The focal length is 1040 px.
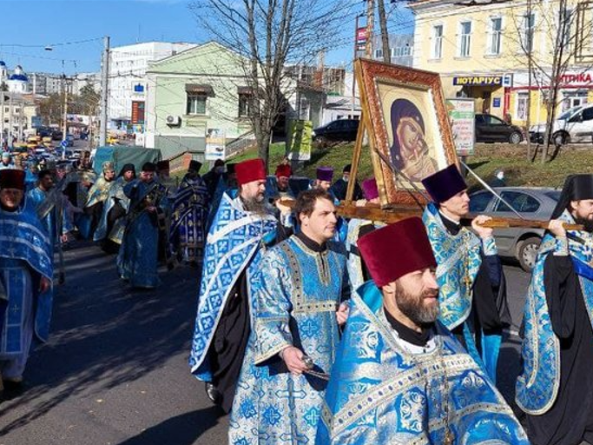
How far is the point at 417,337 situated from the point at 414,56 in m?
49.9

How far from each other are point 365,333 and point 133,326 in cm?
797

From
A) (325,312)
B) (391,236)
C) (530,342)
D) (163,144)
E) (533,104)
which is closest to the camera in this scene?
(391,236)

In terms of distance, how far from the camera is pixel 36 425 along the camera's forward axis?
23.1 ft

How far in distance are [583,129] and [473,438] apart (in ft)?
116

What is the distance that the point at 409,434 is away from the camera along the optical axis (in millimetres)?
3265

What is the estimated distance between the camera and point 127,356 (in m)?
9.41

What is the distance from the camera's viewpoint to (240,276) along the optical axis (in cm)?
691

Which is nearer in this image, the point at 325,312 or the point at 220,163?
the point at 325,312

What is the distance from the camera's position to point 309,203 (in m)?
5.34

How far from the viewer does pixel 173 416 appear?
24.2 feet

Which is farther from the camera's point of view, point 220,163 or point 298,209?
point 220,163

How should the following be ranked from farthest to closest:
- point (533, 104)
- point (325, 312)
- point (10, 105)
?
1. point (10, 105)
2. point (533, 104)
3. point (325, 312)

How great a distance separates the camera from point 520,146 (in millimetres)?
35357

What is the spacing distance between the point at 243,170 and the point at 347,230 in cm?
121

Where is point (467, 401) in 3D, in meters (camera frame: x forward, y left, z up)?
(3.33, -0.54, -0.57)

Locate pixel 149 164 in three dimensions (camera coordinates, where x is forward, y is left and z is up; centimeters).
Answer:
(1559, 220, 86)

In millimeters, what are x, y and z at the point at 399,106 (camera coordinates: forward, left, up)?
(7548, -743, 834)

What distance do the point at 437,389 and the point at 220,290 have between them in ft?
12.2

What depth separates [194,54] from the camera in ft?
197

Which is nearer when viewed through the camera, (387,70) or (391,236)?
(391,236)

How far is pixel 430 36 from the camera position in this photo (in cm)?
5099

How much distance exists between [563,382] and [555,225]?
0.98 meters
